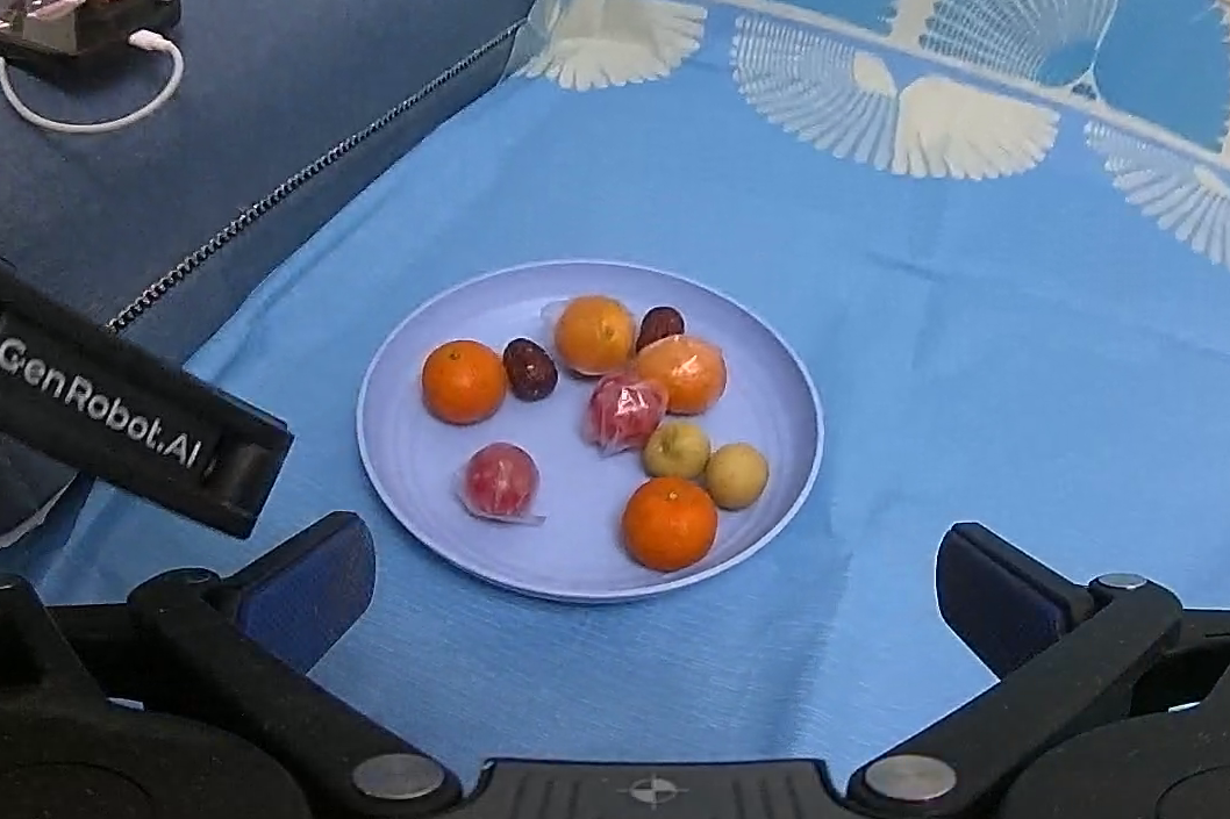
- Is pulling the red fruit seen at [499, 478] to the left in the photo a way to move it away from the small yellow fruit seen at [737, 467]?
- yes
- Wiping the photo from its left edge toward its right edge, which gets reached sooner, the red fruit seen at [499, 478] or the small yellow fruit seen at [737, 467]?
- the red fruit
